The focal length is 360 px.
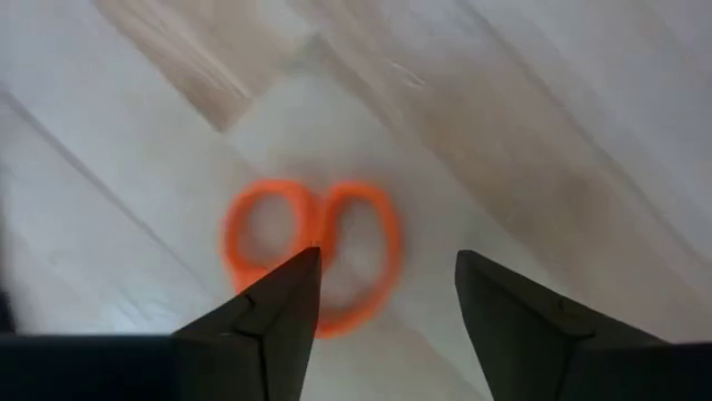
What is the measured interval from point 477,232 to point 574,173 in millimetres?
33

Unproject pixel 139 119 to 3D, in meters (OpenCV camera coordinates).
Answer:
(-0.072, -0.028, 0.120)

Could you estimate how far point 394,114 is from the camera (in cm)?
10.9

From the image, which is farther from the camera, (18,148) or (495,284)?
(18,148)

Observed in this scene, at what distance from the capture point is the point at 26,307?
141 mm

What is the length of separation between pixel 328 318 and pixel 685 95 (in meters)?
0.125

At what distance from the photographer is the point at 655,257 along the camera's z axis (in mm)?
109

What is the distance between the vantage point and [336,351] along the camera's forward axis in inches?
5.04

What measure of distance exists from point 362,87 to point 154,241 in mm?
90

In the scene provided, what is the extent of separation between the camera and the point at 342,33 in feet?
0.349

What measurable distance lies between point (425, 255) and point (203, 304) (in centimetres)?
8.2

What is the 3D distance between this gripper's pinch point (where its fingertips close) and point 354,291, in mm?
20

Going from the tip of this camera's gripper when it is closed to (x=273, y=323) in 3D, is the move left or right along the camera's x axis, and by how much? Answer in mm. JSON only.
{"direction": "left", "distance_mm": 25}

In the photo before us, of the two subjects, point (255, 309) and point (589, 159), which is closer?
point (255, 309)

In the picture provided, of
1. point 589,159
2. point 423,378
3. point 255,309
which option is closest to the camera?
point 255,309

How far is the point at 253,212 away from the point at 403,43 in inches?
2.79

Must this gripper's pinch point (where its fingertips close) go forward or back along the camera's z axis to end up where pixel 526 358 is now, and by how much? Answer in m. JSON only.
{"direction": "back", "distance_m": 0.041}

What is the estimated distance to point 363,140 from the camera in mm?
112

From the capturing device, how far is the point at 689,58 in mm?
97

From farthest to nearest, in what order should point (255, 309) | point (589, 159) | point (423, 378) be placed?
point (423, 378) → point (589, 159) → point (255, 309)

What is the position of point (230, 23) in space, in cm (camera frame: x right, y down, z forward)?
(-3.8, -5.5, 11.0)

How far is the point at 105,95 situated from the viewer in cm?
11.9

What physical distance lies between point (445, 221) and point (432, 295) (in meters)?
0.026

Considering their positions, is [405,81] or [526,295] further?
[405,81]

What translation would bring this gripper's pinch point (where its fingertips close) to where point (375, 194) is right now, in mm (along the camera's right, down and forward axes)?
(-4, -21, 6)

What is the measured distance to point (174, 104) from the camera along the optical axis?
117 millimetres

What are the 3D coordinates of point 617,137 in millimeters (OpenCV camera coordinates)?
(75, -19, 103)
